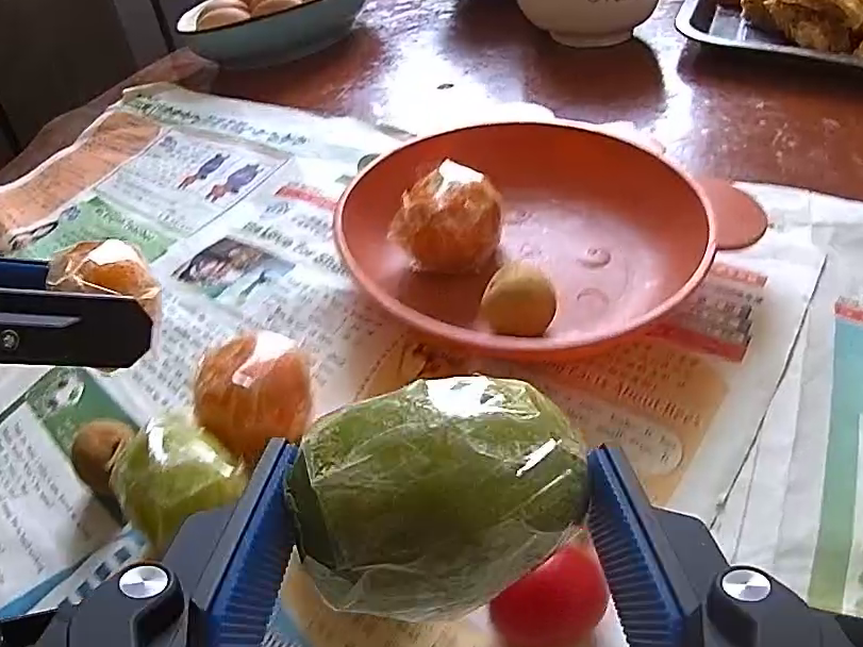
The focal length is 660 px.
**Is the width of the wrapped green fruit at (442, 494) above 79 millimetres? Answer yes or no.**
No

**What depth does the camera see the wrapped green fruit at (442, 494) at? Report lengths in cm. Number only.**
9.6

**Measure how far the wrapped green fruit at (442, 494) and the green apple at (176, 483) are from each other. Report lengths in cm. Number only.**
10.0

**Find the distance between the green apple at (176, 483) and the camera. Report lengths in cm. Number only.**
16.2

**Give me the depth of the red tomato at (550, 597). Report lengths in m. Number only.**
0.139

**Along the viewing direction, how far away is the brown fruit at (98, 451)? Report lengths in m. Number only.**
0.196

